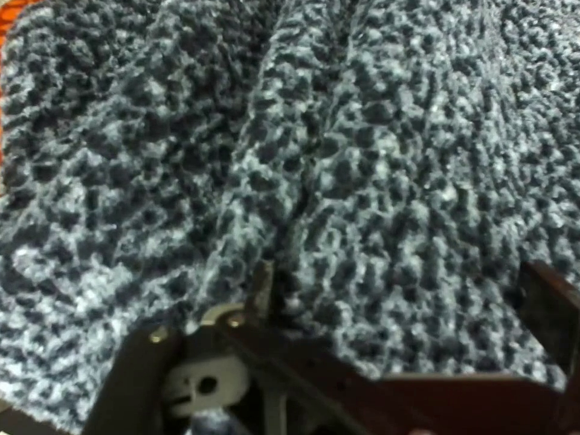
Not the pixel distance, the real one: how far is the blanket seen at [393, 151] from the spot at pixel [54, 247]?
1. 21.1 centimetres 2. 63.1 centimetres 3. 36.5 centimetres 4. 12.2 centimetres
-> 4. 12.2 centimetres
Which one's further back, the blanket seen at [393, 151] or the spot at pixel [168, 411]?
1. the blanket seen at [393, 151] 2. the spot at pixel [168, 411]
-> 1. the blanket seen at [393, 151]
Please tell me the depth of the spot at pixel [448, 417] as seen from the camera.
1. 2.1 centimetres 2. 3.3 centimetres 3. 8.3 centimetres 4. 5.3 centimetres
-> 3. 8.3 centimetres
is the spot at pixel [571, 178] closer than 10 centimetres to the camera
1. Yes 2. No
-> 2. No
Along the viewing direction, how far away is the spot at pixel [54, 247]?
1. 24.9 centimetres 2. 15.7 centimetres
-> 2. 15.7 centimetres
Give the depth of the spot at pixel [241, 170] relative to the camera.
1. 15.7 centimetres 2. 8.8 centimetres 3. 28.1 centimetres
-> 1. 15.7 centimetres
